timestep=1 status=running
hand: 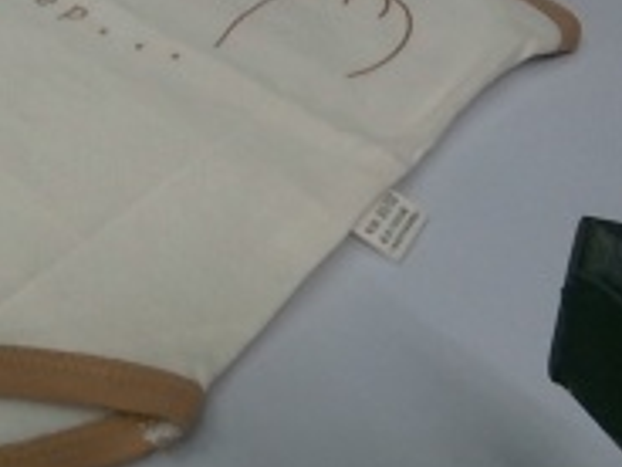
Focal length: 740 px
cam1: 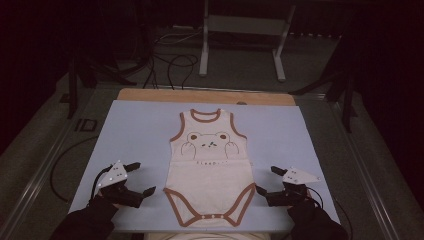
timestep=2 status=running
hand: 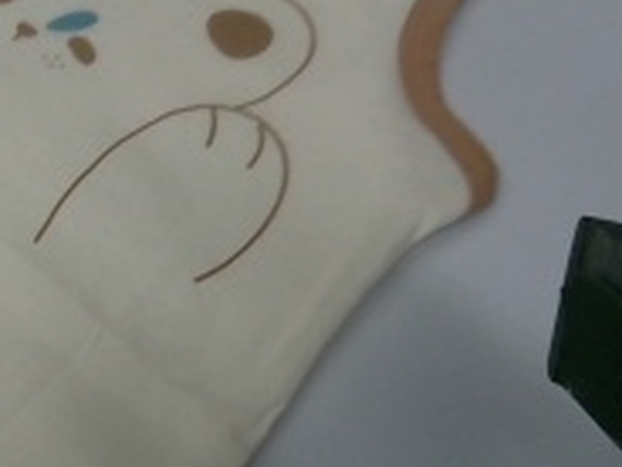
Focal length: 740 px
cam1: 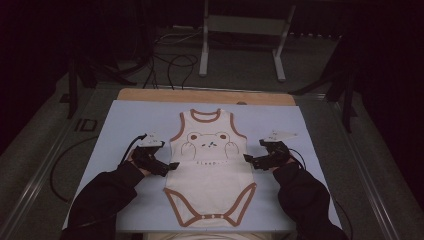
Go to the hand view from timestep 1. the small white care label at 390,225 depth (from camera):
19 cm
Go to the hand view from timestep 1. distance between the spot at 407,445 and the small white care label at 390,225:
6 cm
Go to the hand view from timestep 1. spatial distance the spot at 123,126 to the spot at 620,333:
14 cm
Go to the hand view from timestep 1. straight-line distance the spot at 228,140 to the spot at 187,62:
4 cm
